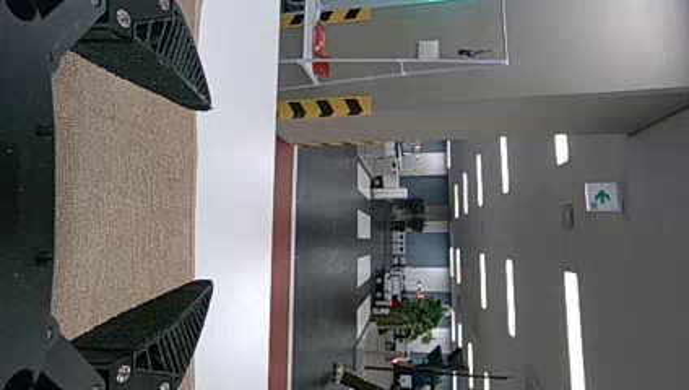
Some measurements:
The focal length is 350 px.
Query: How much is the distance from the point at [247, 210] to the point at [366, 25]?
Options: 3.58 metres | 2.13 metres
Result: 2.13 metres
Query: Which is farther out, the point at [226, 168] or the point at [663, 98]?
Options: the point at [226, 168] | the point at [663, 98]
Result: the point at [663, 98]
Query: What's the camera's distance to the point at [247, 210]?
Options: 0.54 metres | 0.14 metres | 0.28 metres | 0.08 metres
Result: 0.54 metres
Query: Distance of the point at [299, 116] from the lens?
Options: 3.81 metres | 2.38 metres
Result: 2.38 metres
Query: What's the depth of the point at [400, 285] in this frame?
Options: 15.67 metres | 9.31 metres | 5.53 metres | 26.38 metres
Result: 9.31 metres
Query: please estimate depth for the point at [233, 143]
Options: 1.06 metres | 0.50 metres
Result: 0.50 metres
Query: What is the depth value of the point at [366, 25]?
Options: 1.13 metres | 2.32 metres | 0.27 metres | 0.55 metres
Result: 2.32 metres
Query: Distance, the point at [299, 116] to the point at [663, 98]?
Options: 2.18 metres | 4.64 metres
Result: 2.18 metres
